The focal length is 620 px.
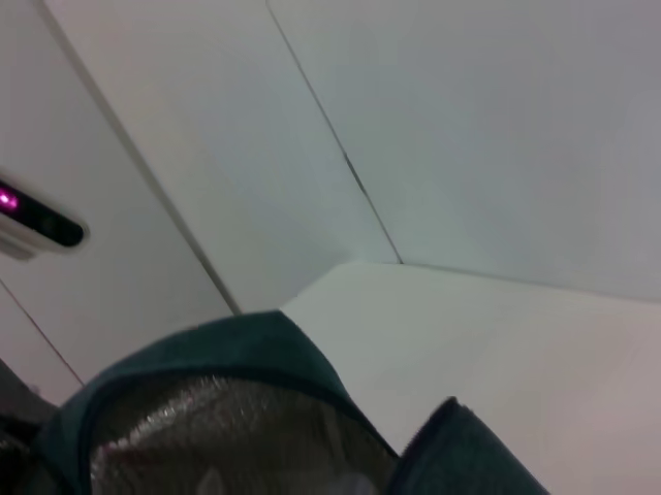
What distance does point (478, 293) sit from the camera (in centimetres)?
61.2

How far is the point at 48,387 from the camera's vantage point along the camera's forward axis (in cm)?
139.0

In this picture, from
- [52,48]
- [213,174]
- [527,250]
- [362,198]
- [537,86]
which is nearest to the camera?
[537,86]

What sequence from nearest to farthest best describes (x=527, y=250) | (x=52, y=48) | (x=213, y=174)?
(x=527, y=250)
(x=213, y=174)
(x=52, y=48)

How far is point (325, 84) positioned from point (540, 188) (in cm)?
24.5

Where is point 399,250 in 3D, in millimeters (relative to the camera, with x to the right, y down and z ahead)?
(72, 0, 727)

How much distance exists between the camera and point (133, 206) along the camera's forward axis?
1.40 metres

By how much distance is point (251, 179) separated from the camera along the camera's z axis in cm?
91.1

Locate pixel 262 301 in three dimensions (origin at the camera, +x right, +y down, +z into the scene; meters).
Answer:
(-0.152, 0.105, 1.274)

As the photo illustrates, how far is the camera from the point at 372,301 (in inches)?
27.43

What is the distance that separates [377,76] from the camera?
0.57 metres

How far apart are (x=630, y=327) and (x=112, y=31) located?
0.86 m

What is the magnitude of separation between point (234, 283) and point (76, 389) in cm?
43.5

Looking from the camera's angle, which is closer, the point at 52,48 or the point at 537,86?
the point at 537,86

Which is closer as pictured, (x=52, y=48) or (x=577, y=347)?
(x=577, y=347)

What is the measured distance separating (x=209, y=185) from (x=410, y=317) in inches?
22.38

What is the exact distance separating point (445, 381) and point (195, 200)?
803 millimetres

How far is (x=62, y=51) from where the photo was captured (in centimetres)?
129.1

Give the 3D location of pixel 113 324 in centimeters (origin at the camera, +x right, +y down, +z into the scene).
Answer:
(-50.8, 16.7, 142.4)

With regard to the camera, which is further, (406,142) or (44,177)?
(44,177)

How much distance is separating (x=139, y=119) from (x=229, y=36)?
0.54 m

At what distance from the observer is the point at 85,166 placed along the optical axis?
53.07 inches

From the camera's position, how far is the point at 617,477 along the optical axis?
375mm
